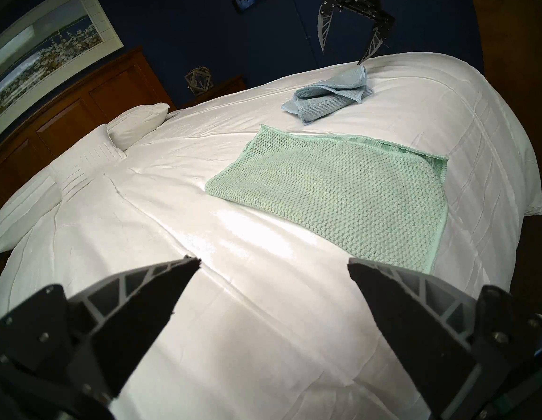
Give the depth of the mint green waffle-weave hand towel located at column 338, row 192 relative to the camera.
0.222m.
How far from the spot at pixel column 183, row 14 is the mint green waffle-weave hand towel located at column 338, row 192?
2.298m.
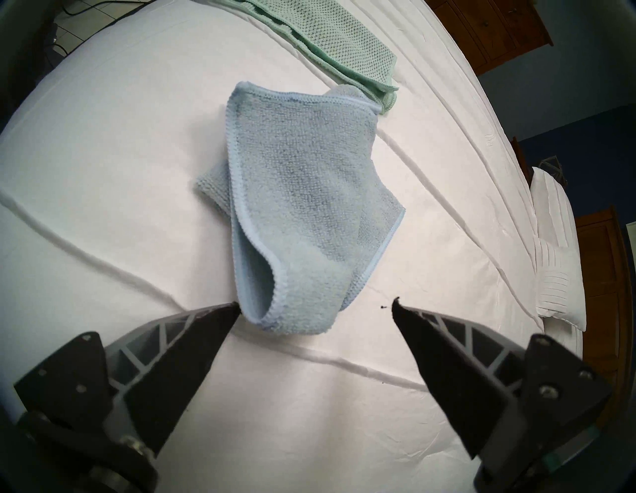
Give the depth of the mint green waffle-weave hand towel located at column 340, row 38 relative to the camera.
0.231m.
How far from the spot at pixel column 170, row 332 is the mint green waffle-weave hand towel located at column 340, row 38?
0.302m.
